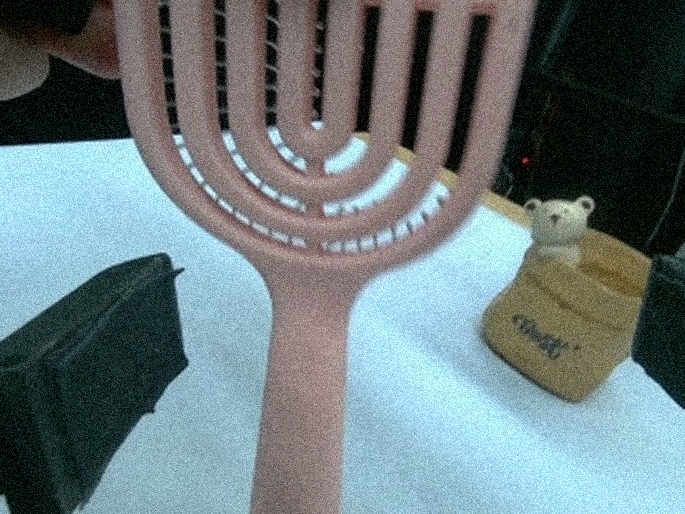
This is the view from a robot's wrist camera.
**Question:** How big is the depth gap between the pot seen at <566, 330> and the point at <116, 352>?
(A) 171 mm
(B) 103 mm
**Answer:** A

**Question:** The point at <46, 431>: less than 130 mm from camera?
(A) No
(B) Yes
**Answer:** B

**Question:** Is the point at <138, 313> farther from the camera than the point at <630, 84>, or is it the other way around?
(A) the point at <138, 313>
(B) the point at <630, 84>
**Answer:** B

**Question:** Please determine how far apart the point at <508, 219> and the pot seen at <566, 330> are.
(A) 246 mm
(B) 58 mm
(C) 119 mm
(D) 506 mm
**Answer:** A

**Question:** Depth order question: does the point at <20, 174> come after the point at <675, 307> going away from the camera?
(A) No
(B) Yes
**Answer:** B

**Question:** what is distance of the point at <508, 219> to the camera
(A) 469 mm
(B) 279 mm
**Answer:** A

